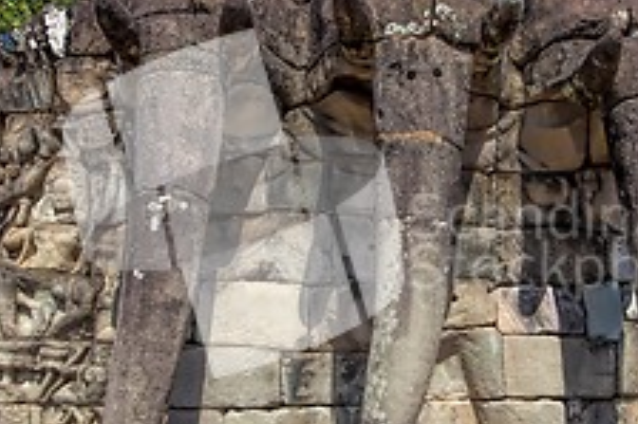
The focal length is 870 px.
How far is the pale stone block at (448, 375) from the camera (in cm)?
514.5
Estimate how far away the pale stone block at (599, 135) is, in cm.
530.1
